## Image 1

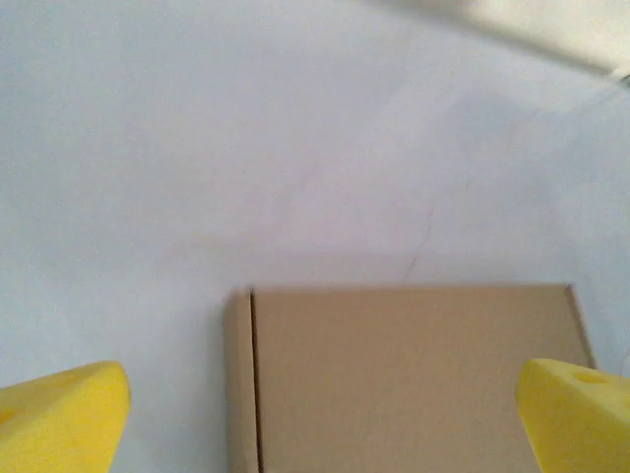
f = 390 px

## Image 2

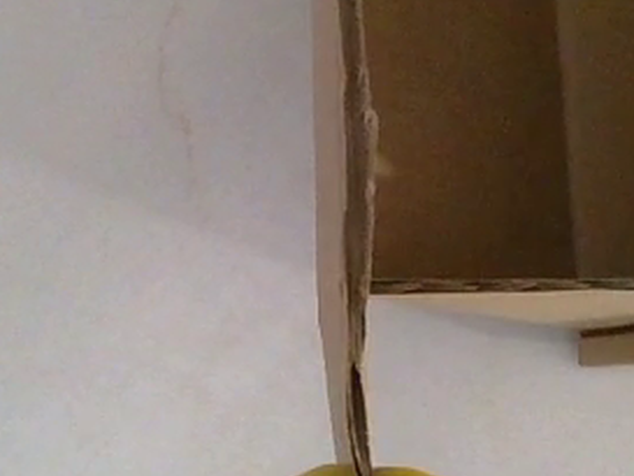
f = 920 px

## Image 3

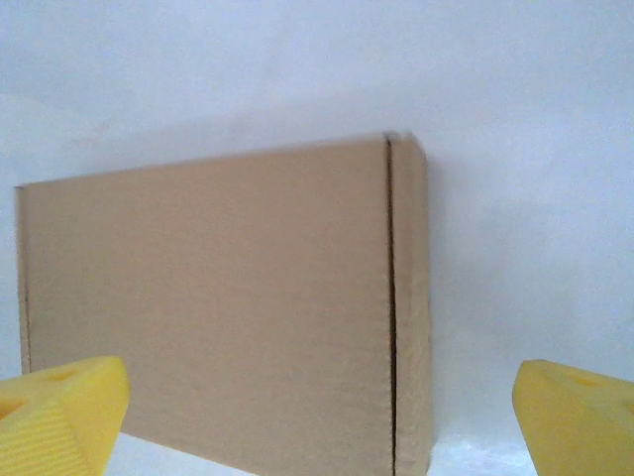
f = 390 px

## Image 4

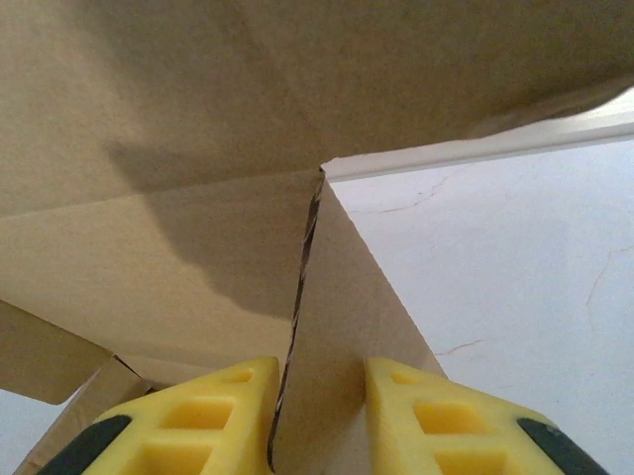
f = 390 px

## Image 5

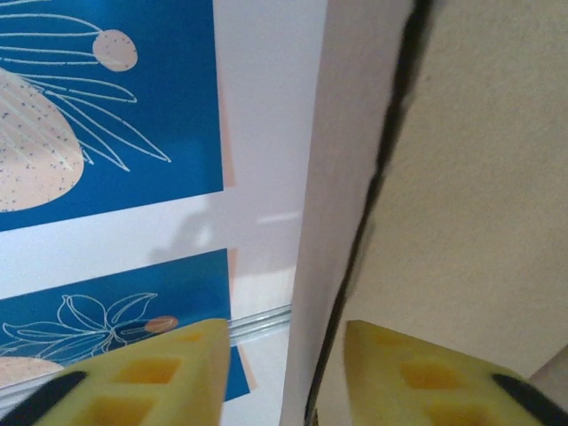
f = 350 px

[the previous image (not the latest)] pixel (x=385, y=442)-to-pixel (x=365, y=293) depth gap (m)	0.036
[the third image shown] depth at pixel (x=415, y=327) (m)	0.168
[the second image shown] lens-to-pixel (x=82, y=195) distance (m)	0.281
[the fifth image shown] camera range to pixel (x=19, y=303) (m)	0.484
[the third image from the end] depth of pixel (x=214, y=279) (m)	0.199
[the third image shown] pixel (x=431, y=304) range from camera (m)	0.206
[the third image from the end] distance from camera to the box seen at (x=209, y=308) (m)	0.201
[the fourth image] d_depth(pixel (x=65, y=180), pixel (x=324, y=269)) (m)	0.027
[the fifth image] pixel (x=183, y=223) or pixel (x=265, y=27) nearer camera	pixel (x=265, y=27)
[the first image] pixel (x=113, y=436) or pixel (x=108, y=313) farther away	pixel (x=108, y=313)
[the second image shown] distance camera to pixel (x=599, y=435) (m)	0.263
